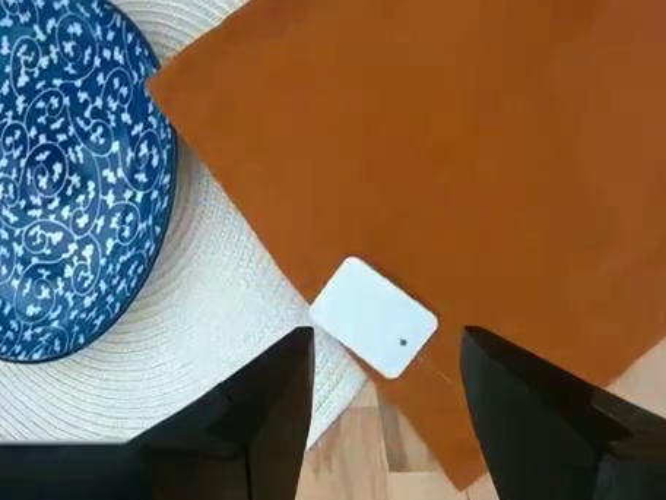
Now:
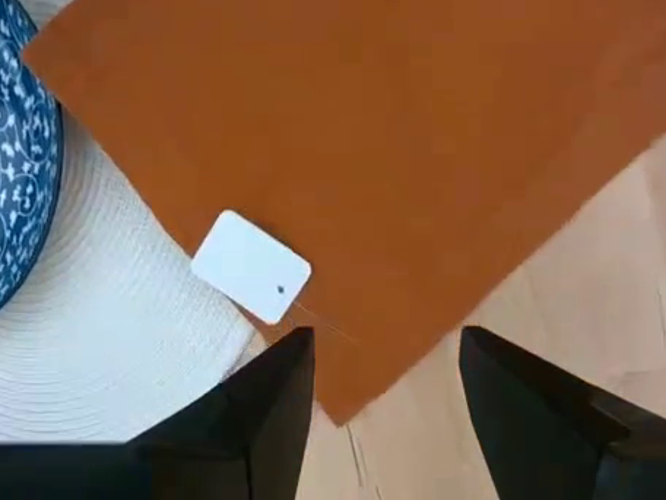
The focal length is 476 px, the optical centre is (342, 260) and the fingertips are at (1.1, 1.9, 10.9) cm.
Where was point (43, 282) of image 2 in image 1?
[136, 314]
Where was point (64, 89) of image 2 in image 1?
[186, 124]
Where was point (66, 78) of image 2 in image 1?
[188, 112]
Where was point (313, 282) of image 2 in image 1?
[438, 336]
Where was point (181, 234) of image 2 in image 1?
[300, 280]
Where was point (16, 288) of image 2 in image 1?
[115, 320]
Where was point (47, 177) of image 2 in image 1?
[152, 207]
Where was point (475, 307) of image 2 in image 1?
[619, 375]
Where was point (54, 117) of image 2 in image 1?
[168, 148]
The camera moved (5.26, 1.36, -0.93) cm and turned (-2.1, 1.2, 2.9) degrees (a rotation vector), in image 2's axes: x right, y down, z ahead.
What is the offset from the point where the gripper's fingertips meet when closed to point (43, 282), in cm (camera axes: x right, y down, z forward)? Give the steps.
In image 1: (136, 314)
Lens distortion: small
Corrected for the turn = (136, 314) rotated by (2.1, -1.2, -2.9) degrees = (127, 307)
Shift in x = 127 - 43 = 84 px
Pixels from centre = 127 - 342 = -215 px
Depth = (focal length * move right - pixels from centre * move ahead) / shift = (476 * 5.26 - (-215) * (-0.93)) / 84 = (2503.76 - 199.95) / 84 = 2303.81 / 84 = 27.4 cm
Right of the camera ≈ -17.4 cm
Down from the camera ≈ 1.3 cm
From the fingertips = (right, down, depth) - fingertips = (-17.4, 1.3, 27.4) - (1.1, 1.9, 10.9) = (-18.5, -0.6, 16.5) cm
Between the fingers? no
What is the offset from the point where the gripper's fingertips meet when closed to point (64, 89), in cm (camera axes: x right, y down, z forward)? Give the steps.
In image 1: (186, 124)
Lens distortion: small
Corrected for the turn = (186, 124) rotated by (2.1, -1.2, -2.9) degrees = (166, 112)
Shift in x = 166 - 64 = 102 px
Pixels from centre = 166 - 342 = -176 px
Depth = (focal length * move right - pixels from centre * move ahead) / shift = (476 * 5.26 - (-176) * (-0.93)) / 102 = (2503.76 - 163.68) / 102 = 2340.08 / 102 = 22.9 cm
Right of the camera = (x - centre x) * depth / focal length = (64 - 342) * 22.9 / 476 = -13.4 cm
Down from the camera = (y - centre y) * depth / focal length = (89 - 260) * 22.9 / 476 = -8.2 cm
From the fingertips = (right, down, depth) - fingertips = (-13.4, -8.2, 22.9) - (1.1, 1.9, 10.9) = (-14.5, -10.1, 12.0) cm
Between the fingers? no
